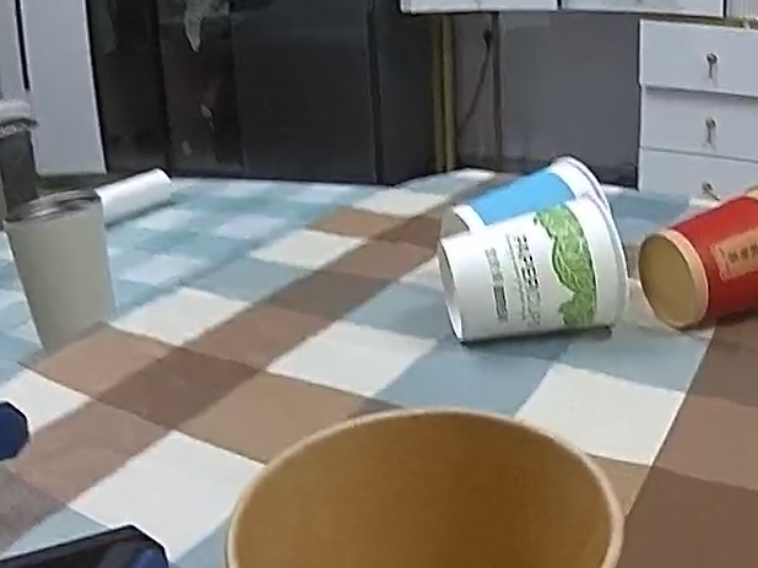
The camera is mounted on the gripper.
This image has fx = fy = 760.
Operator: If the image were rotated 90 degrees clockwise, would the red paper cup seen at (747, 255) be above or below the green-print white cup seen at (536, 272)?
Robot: below
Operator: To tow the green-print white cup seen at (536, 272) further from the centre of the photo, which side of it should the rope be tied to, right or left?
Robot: right
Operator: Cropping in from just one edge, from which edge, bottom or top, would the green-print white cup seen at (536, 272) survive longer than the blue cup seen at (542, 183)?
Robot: top
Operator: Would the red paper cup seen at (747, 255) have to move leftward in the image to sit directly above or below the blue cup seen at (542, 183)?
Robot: yes
